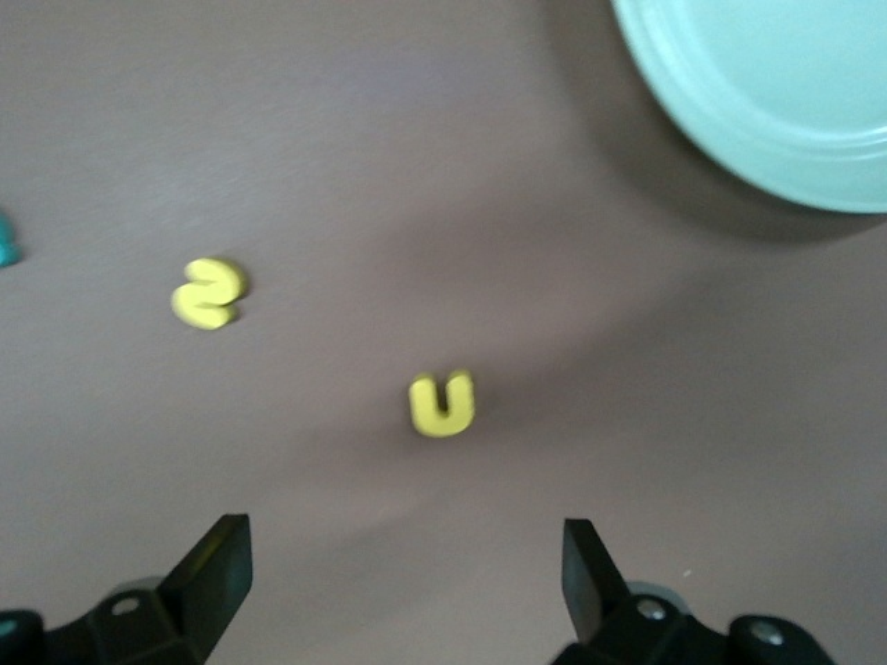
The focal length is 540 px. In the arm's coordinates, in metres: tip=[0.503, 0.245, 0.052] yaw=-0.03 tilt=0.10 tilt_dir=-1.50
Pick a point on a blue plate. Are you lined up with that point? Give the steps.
Blue plate: at (774, 83)
Going straight down, the gripper lands at: (417, 447)
Error right in the picture: about 0.127 m
Error up in the picture: about 0.137 m
Picture right, in the arm's axes = (cos(yaw), sin(yaw)) = (cos(-0.03), sin(-0.03)) = (1.000, -0.030)
Picture up, in the arm's axes = (-sin(yaw), cos(yaw)) = (0.030, 1.000)
Move = error right * picture right + error up * picture up = 0.127 * (1.000, -0.030) + 0.137 * (0.030, 1.000) = (0.131, 0.133) m
New position = tip + move = (0.503, 0.245) + (0.131, 0.133) = (0.634, 0.378) m
Distance to move = sqrt(0.131^2 + 0.133^2) = 0.187 m
Lined up (within 0.02 m)? 0.187 >= 0.02, so no
